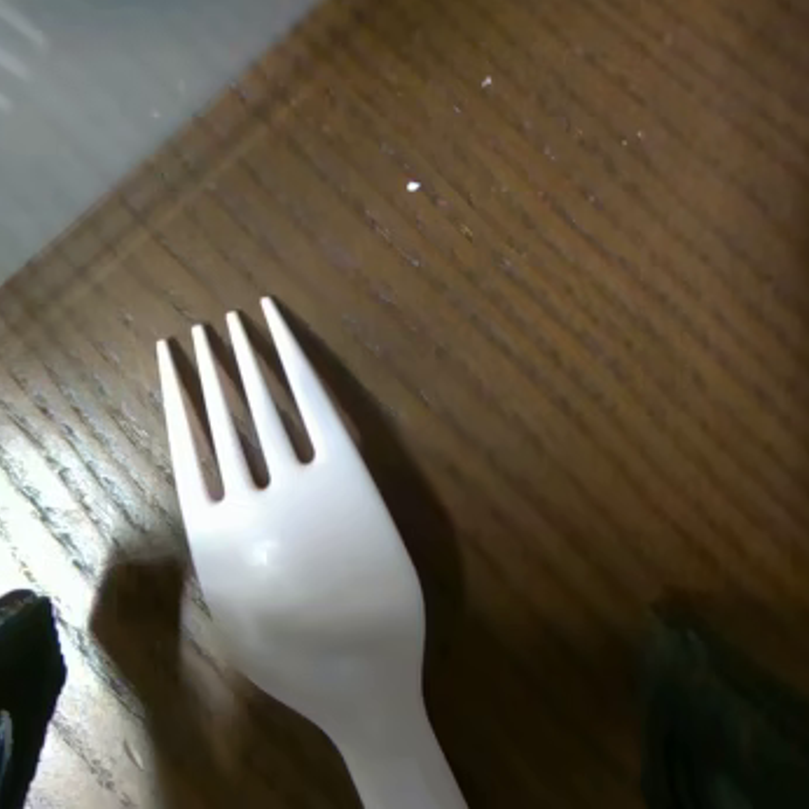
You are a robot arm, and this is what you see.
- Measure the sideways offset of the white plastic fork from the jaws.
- The sideways correction needed to align the end effector with the white plastic fork is 3 mm left.
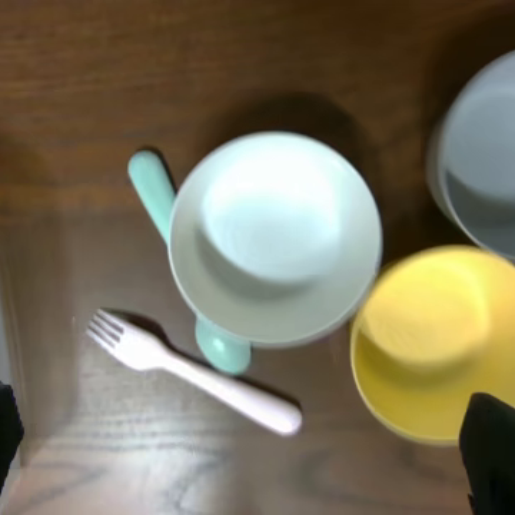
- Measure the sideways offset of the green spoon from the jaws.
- The sideways correction needed to align the end effector with the green spoon is 6 mm left.
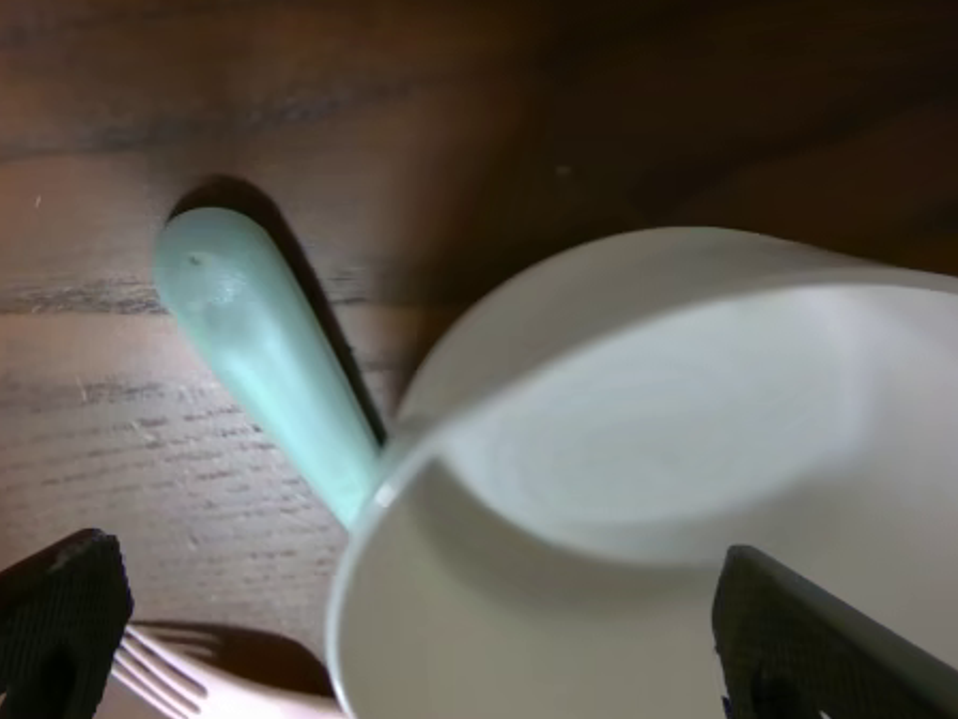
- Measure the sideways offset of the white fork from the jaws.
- The sideways correction needed to align the end effector with the white fork is 53 mm left.
